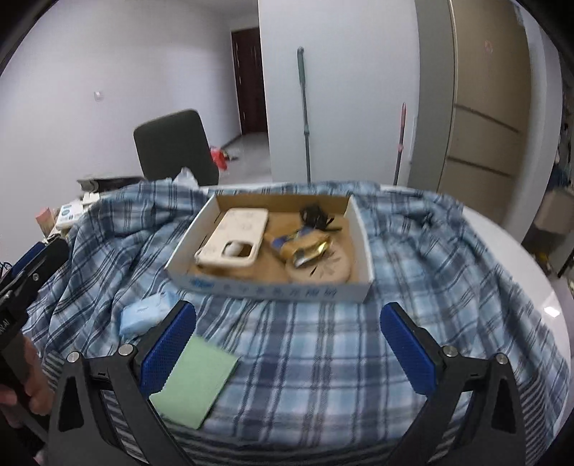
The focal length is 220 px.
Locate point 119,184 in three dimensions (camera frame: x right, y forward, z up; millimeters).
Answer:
(-441, 448, 145)

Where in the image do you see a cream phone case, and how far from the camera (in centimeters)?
[233, 238], 29.1 centimeters

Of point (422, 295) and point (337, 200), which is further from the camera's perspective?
point (337, 200)

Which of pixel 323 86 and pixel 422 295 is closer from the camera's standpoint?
pixel 422 295

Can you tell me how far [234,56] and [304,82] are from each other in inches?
124.02

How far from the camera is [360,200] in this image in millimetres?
396

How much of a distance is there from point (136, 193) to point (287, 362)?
36.9cm

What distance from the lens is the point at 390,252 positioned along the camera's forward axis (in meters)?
0.30

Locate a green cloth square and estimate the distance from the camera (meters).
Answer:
[196,380], 0.163 meters

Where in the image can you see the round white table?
(517,251)

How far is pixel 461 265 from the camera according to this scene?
8.72 inches

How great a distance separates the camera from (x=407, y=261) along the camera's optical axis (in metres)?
0.28

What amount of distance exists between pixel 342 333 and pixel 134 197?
38.6cm

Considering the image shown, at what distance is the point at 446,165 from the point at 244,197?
36.50 inches

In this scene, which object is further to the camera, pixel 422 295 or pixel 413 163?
pixel 413 163

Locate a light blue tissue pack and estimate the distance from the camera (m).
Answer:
(142,312), 0.205 m

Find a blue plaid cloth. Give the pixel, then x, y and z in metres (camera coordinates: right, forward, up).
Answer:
(413, 287), at (0.165, 0.248, -0.062)

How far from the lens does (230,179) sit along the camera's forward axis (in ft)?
7.70

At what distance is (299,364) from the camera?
0.19m

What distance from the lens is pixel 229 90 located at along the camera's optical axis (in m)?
3.04

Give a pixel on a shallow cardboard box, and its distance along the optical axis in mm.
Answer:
[273, 289], 228 mm

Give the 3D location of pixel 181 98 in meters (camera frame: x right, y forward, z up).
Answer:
(-1.222, 1.987, 1.650)

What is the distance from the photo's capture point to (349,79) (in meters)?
0.99
